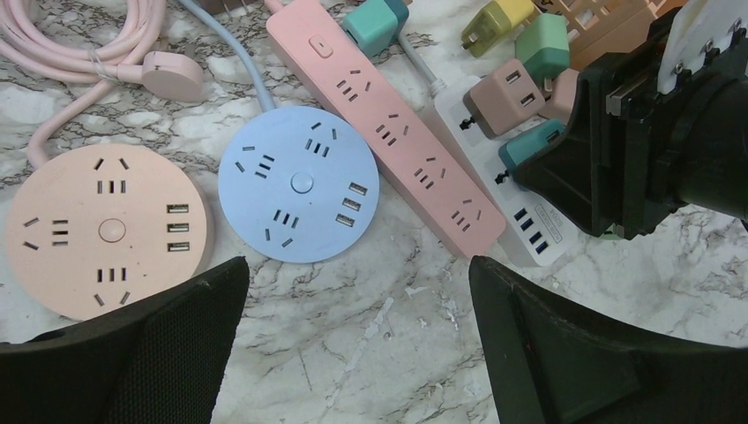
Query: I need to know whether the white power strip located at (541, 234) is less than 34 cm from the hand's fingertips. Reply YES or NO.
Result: YES
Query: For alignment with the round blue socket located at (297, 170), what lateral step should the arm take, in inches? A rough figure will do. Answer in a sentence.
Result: To line the gripper up with the round blue socket located at (297, 170), it needs to move 2 in to the left.
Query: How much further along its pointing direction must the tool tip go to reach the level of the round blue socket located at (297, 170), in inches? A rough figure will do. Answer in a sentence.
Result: Moving straight along its axis, the tool tip reaches the level of the round blue socket located at (297, 170) after 4 in.
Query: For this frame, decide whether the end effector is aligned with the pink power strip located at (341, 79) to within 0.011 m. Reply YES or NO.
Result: NO
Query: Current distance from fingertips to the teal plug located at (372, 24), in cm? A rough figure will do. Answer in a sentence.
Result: Measured at the fingertips, my distance to the teal plug located at (372, 24) is 20 cm.
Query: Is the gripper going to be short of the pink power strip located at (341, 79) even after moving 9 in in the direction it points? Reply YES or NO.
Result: NO
